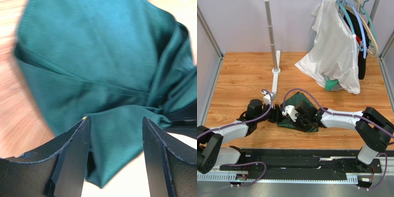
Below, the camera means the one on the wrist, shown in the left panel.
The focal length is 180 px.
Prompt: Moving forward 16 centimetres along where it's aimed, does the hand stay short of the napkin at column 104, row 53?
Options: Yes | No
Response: No

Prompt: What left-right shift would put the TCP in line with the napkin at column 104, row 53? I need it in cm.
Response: left by 1.6 centimetres

